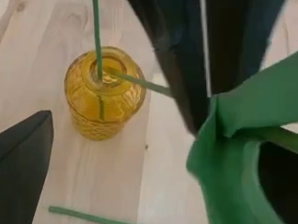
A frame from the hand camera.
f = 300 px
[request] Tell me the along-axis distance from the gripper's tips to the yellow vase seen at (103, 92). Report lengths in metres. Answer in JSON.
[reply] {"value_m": 0.115}
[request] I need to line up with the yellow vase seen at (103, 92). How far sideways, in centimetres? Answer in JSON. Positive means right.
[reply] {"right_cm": -1.7}
